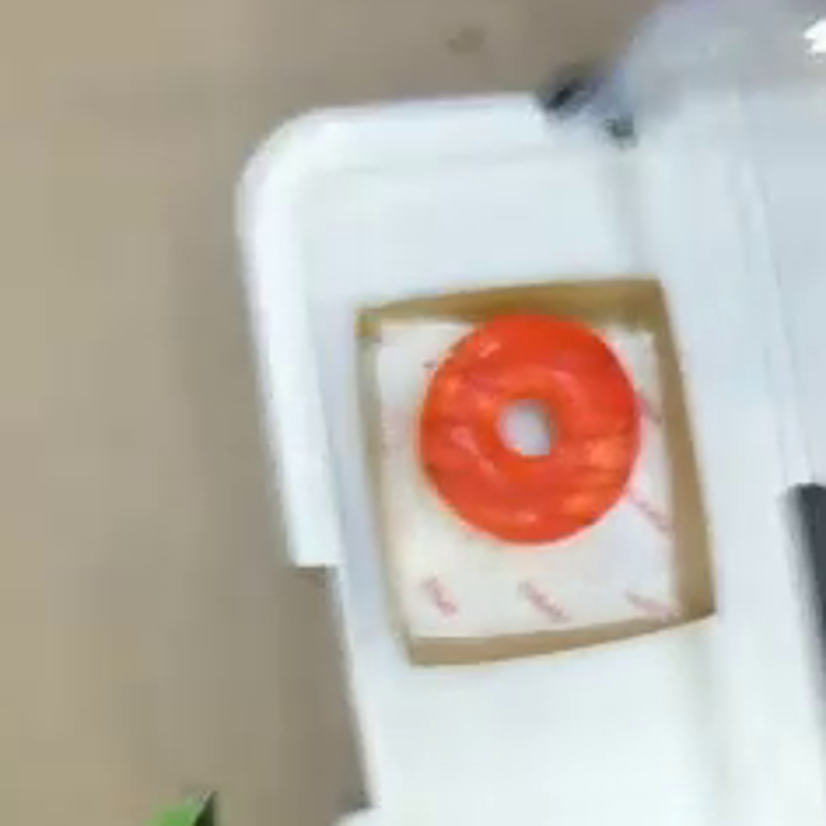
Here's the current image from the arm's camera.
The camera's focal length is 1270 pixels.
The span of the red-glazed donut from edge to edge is eighty-five millimetres.
